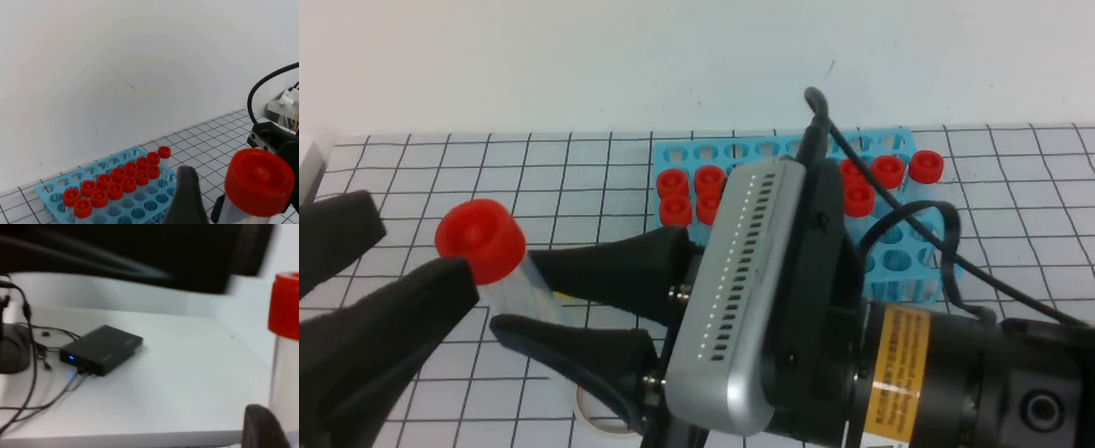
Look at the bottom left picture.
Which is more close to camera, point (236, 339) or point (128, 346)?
point (128, 346)

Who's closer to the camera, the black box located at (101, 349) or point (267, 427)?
point (267, 427)

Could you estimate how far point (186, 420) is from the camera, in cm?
56.2 cm

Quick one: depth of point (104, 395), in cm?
59.2 cm

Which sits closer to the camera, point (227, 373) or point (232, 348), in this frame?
point (227, 373)

